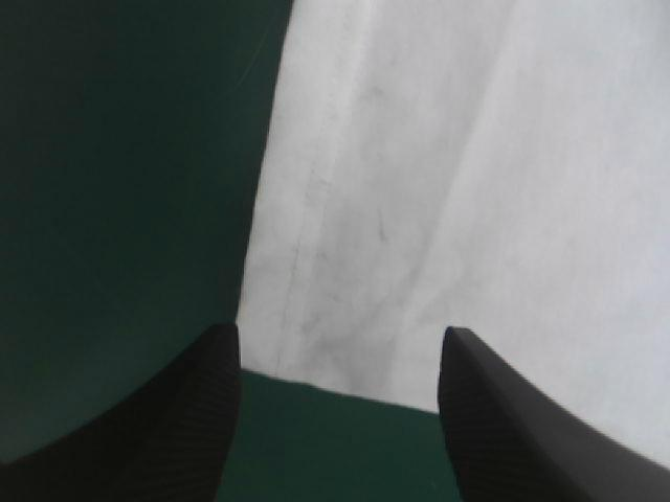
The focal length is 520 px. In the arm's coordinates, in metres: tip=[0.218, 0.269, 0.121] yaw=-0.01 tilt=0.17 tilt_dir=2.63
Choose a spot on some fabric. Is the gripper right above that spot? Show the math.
Fabric: at (464, 173)
Going straight down, the gripper lands at: (354, 306)
Gap right in the picture ≈ 0.028 m
Gap up in the picture ≈ 0.041 m
Picture right, in the arm's axes = (cos(yaw), sin(yaw)) = (cos(-0.01), sin(-0.01)) = (1.000, -0.010)
Picture up, in the arm's axes = (-sin(yaw), cos(yaw)) = (0.010, 1.000)
Move = gap right × picture right + gap up × picture up = 0.028 × (1.000, -0.010) + 0.041 × (0.010, 1.000) = (0.028, 0.041) m
New position = tip + move = (0.218, 0.269) + (0.028, 0.041) = (0.246, 0.310) m
Length of the move = √(0.028² + 0.041²) = 0.050 m
Lined up (within 0.02 m)? 0.050 ≥ 0.02, so no
